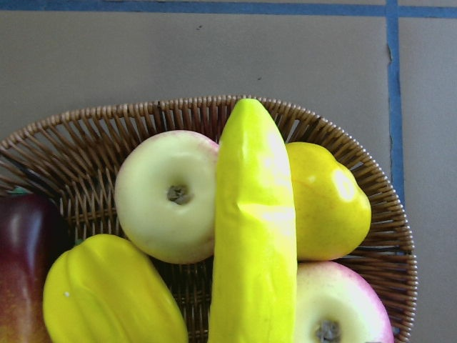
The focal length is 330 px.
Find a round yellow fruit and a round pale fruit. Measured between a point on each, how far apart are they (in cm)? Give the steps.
Round yellow fruit: at (332, 206), depth: about 17.8 cm
Round pale fruit: at (166, 180), depth: about 17.6 cm
Gap in the image plane: about 9.1 cm
Depth gap = 17.8 - 17.6 = 0.2 cm
Straight-line distance = sqrt(gap in the image plane^2 + depth gap^2) = sqrt(9.1^2 + 0.2^2) = 9.1 cm
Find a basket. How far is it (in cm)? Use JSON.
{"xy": [66, 157], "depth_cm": 23.4}
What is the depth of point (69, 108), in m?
0.262
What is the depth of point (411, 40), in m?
0.271
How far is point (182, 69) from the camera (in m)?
0.266
